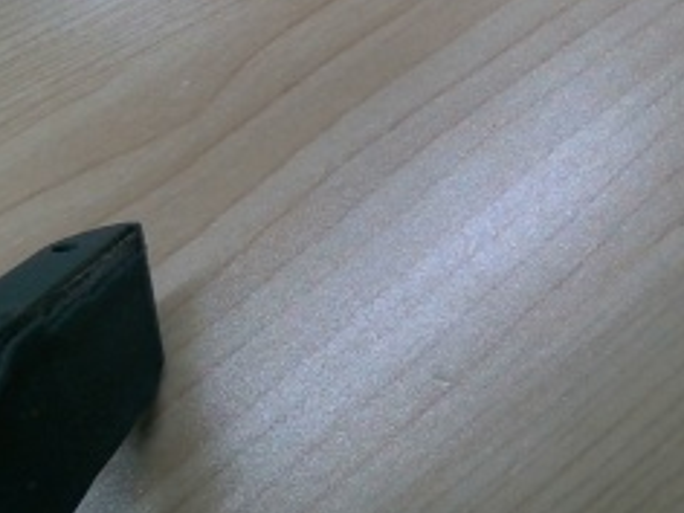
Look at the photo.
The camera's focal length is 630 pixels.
How far is the surface at (192, 18) from where the picture was taken? 0.127 metres
How far is the surface at (557, 398) from where the picture was taken? 0.093 metres
How far is the surface at (4, 224) from where the picture was taken? 0.113 metres
How far is the surface at (563, 424) from where the picture was taken? 0.091 metres
How far is the surface at (485, 160) from where the picture was taken? 0.110 metres
